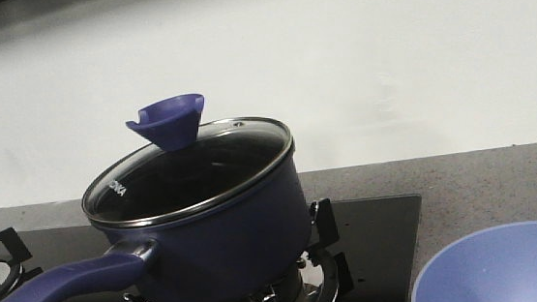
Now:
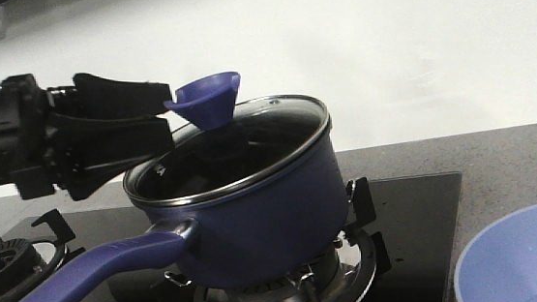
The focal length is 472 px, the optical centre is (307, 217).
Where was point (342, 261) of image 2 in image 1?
[305, 282]
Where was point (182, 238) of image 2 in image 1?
[142, 260]
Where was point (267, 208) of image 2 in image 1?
[230, 229]
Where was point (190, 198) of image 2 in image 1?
[151, 220]
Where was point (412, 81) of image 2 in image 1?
[375, 106]
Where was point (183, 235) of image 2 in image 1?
[143, 257]
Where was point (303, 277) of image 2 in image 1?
[265, 298]
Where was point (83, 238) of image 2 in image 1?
[40, 258]
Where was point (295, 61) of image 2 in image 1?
[261, 83]
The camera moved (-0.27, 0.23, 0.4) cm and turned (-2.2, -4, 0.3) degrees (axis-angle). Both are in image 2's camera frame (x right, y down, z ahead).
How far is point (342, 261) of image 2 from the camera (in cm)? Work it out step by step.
Match in image 1: (305, 282)
Lens distortion: small
Corrected for the turn = (305, 282) rotated by (2.2, 4, -0.3) degrees = (338, 264)
Shift in x = 338 − 342 = -4 px, too small to triangulate
Depth ≈ 43.8 cm
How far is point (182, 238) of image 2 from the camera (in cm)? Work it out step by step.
Match in image 1: (142, 260)
Lens distortion: small
Corrected for the turn = (142, 260) rotated by (2.2, 4, -0.3) degrees = (179, 242)
Shift in y = 242 − 238 = 4 px, too small to triangulate
Depth ≈ 31.6 cm
